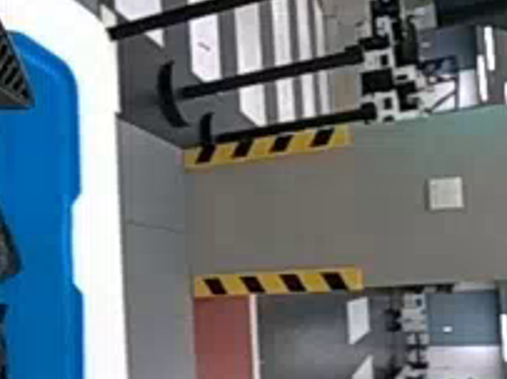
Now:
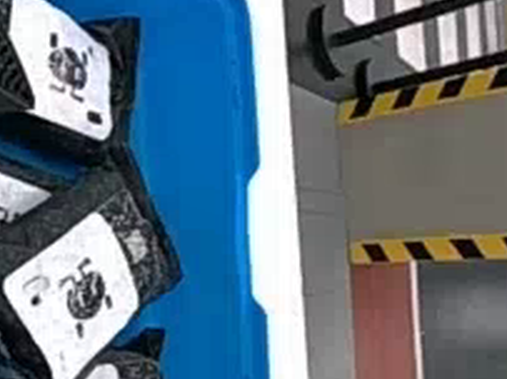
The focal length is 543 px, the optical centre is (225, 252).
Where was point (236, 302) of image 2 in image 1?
[61, 288]
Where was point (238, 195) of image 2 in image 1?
[65, 211]
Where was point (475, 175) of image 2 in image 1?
[299, 219]
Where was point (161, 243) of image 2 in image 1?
[6, 240]
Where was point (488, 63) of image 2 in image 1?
[311, 125]
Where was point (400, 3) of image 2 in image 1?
[243, 66]
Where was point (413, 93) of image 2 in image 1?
[249, 145]
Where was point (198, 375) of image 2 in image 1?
[31, 339]
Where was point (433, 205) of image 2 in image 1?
[265, 244]
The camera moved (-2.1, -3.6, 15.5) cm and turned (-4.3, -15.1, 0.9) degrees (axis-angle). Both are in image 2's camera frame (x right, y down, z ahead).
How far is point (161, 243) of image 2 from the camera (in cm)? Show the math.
Same point in image 1: (6, 240)
Lens distortion: small
With the camera's turn undone = (6, 240) rotated by (4.3, 15.1, -0.9) degrees = (159, 203)
Parallax in y = 203 − 243 = -40 px
Pixels from centre = 203 − 252 = -49 px
Depth = (focal length × move down − pixels from centre × move ahead) ÷ parallax = (543 × (-3.6) − (-49) × 15.5) ÷ (-40) = (-1954.8 − (-759.5)) ÷ (-40) = -1195.3 ÷ (-40) = 29.9 cm
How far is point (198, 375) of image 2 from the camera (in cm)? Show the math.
Same point in image 1: (31, 339)
Lens distortion: small
With the camera's turn undone = (31, 339) rotated by (4.3, 15.1, -0.9) degrees = (184, 296)
Parallax in y = 296 − 375 = -79 px
Pixels from centre = 296 − 252 = 44 px
Depth = (focal length × move down − pixels from centre × move ahead) ÷ parallax = (543 × (-3.6) − 44 × 15.5) ÷ (-79) = (-1954.8 − 682) ÷ (-79) = -2636.8 ÷ (-79) = 33.4 cm
